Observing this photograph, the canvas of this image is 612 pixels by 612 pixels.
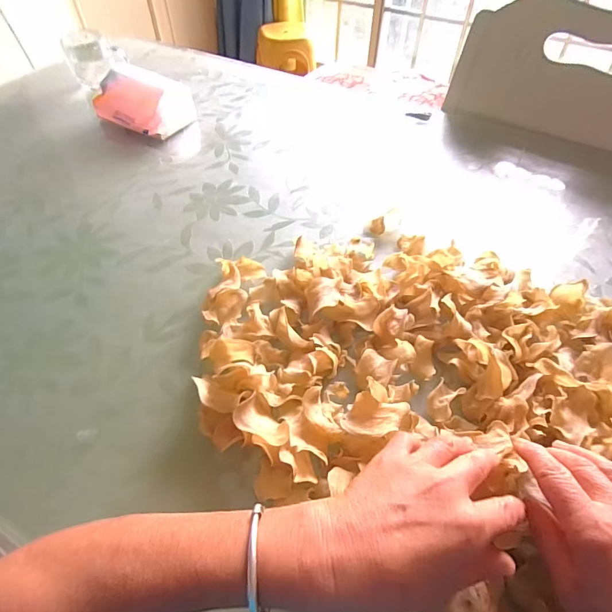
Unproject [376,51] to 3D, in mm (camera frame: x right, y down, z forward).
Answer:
(376, -1361, 2133)

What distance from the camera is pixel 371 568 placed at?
20.4 cm

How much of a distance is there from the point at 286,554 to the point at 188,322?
264mm

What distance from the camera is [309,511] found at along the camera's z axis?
230 millimetres

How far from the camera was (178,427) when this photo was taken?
13.92 inches

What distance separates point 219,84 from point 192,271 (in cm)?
48.4

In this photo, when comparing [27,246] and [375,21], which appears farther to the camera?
[375,21]

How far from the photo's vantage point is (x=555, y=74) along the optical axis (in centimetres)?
64.1

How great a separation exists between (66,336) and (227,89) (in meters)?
0.558

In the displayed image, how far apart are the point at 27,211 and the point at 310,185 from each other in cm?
37.9

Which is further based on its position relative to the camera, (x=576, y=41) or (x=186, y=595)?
(x=576, y=41)

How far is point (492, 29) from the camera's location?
0.643 meters

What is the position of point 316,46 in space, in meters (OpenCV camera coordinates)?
(0.060, -1.469, 2.261)

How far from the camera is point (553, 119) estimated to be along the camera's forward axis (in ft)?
2.207

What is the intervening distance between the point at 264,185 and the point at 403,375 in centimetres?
34.0

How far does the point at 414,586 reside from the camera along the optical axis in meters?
0.205

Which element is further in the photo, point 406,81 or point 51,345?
point 406,81

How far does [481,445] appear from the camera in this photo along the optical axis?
0.315 m

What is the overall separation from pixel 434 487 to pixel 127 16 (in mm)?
2077

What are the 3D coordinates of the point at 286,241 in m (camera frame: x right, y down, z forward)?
(-0.024, -0.079, 0.494)

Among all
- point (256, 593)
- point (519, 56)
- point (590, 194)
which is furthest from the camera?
point (519, 56)

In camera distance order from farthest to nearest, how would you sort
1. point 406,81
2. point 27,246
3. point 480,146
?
1. point 406,81
2. point 480,146
3. point 27,246

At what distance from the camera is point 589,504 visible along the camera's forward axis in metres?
0.240
